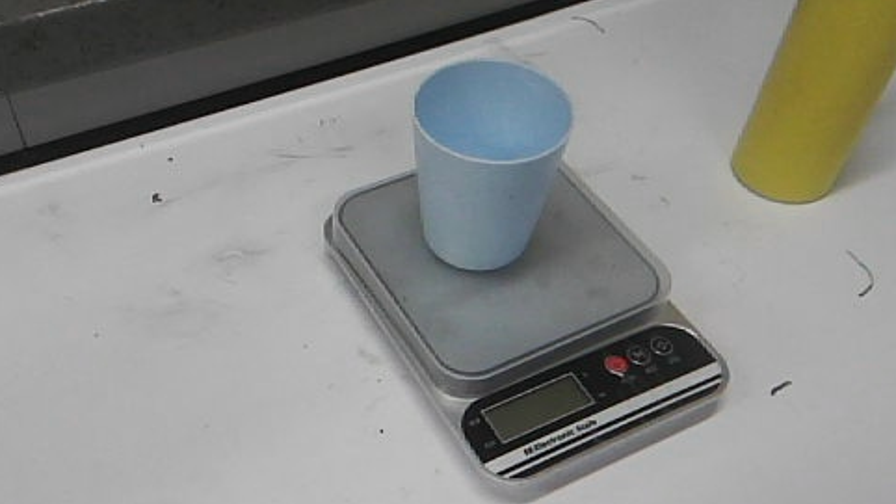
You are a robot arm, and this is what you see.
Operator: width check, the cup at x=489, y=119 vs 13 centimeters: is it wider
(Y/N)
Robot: N
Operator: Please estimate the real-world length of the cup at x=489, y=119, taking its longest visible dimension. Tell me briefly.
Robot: around 10.1 centimeters
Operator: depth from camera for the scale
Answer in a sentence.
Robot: That's 46.3 centimeters.
